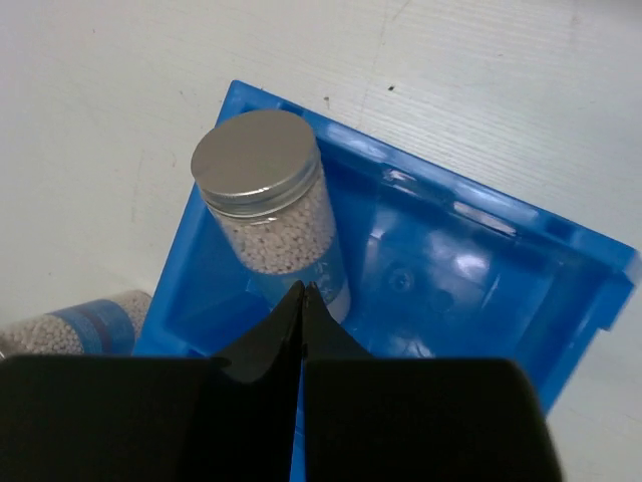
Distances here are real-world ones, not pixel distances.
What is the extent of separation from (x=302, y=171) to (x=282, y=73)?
176mm

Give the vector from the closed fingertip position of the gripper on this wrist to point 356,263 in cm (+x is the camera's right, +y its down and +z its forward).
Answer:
(3.3, -0.4, 15.4)

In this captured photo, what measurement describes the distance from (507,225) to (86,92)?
36.1cm

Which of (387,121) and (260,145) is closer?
(260,145)

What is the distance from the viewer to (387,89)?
0.944 ft

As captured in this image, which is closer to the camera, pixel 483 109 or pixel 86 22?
pixel 483 109

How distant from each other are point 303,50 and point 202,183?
0.185m

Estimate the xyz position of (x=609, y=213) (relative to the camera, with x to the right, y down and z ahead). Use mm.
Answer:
(194, -23, 262)

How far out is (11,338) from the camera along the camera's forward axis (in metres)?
0.239

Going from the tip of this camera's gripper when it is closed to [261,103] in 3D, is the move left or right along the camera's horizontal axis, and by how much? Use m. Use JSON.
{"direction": "left", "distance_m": 0.024}

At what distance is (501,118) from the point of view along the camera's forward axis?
272mm

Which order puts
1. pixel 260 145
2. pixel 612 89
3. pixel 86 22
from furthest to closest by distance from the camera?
pixel 86 22 > pixel 612 89 > pixel 260 145

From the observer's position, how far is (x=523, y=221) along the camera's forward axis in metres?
0.177

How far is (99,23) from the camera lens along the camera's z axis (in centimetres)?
33.8

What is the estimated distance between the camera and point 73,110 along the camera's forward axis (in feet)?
1.153

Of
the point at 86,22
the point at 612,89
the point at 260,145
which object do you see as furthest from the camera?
the point at 86,22

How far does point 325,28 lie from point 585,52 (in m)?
0.179

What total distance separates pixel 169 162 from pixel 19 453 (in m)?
0.335

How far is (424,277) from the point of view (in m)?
0.292

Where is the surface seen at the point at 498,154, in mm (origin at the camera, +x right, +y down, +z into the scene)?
(124, -65, 274)

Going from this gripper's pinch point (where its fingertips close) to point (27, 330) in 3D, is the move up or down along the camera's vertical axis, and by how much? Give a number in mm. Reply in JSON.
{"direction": "down", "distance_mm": 37}

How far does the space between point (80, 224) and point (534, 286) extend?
38.6 cm

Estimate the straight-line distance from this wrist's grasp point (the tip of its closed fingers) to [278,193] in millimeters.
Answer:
42

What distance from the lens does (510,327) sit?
11.08 inches

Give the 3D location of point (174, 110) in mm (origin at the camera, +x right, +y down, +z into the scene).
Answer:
(-124, -114, 329)

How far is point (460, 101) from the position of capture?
0.908 feet

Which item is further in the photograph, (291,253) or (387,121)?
(387,121)
